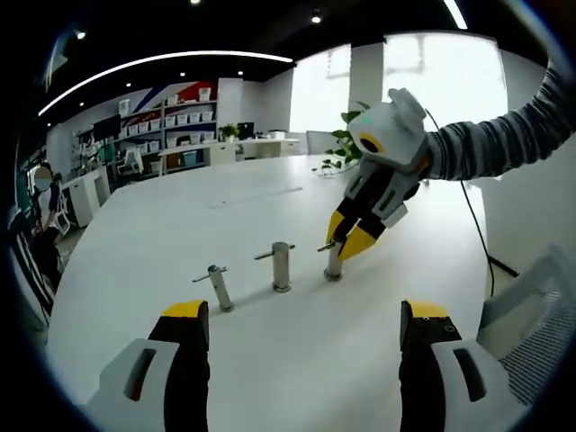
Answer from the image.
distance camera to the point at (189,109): 146.7 in.
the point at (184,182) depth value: 26.1 in.
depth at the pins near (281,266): 8.4 in.
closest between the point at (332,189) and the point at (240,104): The point at (332,189).
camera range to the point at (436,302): 7.9 in.
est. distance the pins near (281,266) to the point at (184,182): 26.4 in.
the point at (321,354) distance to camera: 6.1 in.
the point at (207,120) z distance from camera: 158.3 in.
